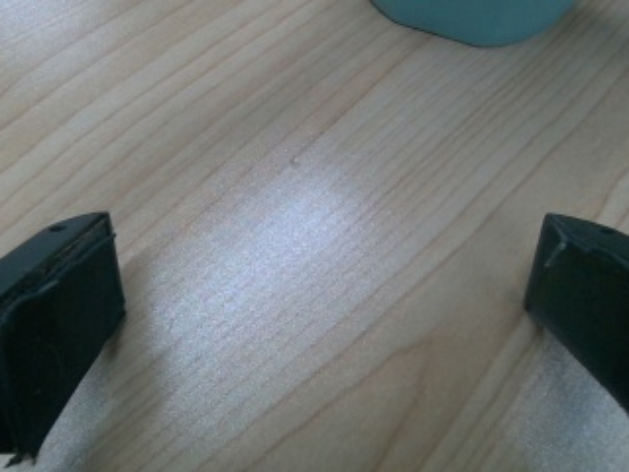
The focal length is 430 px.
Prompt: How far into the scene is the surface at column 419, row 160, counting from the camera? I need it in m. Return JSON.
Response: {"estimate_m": 0.114}

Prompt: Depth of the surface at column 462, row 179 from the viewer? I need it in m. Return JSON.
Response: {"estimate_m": 0.113}

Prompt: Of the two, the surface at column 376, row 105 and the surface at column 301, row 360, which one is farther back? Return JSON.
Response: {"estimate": "surface at column 376, row 105"}

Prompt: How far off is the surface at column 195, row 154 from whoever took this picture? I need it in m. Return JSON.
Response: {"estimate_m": 0.111}

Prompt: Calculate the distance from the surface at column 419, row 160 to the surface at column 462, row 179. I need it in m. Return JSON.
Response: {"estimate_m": 0.012}

